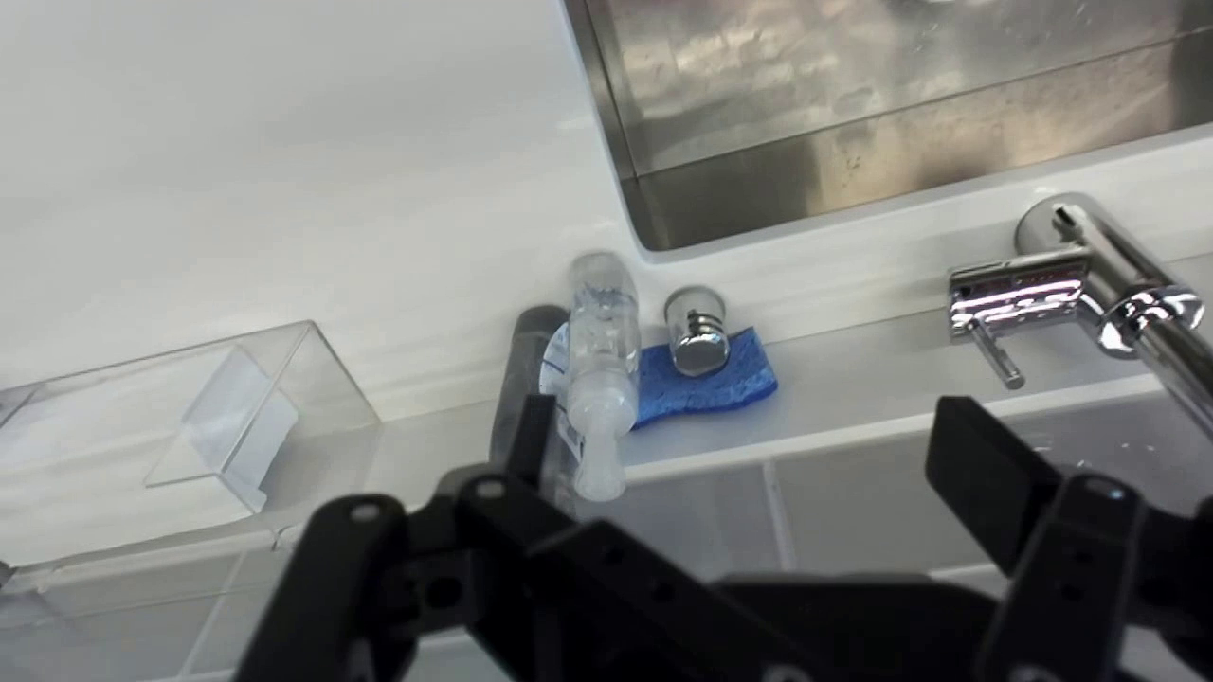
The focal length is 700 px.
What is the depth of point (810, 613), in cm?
9.0
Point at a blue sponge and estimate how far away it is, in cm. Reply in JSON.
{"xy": [676, 394], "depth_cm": 48.7}
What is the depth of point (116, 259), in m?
0.505
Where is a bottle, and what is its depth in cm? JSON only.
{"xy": [604, 323], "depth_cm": 45.3}
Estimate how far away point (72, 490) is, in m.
0.498
